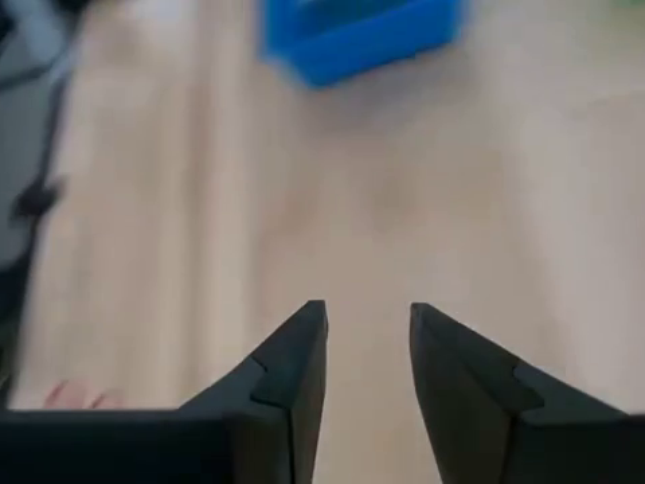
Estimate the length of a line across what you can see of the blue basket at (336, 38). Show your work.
Actual size ≈ 13.7 cm
Edges: (265, 43), (445, 43)
Size in pixels = 445 - 265 = 180 px
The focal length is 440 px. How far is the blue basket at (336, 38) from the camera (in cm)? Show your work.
Distance from the camera = focal length * actual size / size in pixels = 440 * 13.7 / 180 = 33.5 cm
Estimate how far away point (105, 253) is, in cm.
37.7
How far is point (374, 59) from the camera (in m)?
0.343
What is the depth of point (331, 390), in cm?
27.7
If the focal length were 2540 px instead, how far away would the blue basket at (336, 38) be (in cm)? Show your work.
Distance from the camera = focal length * actual size / size in pixels = 2540 * 13.7 / 180 = 193.3 cm
